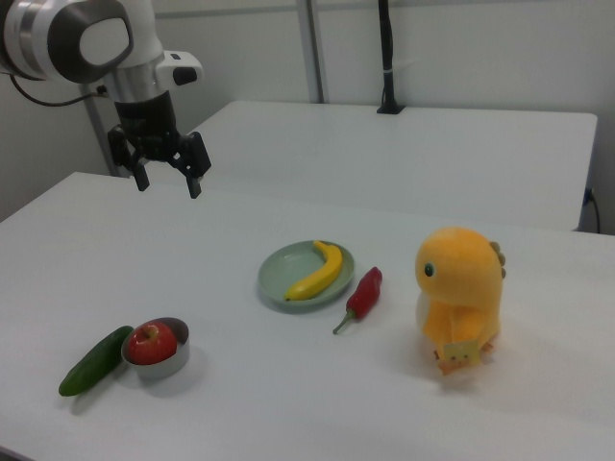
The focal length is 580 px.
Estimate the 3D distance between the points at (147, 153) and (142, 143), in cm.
1.8
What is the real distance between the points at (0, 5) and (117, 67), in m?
0.142
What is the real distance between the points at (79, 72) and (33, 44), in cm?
5.4
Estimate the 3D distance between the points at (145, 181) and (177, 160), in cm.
10.0
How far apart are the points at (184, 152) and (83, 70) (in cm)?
22.4
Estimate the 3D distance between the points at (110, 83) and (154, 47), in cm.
7.4
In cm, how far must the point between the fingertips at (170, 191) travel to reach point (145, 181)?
4.6
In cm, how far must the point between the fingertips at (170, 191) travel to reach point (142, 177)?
4.9
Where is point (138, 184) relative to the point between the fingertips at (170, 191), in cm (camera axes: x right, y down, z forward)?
-4.9, -1.0, -0.1
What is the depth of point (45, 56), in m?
0.640
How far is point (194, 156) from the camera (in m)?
0.826
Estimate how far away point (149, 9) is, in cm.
73.1
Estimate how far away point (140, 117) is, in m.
0.788
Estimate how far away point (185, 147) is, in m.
0.822
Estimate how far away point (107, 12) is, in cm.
66.4
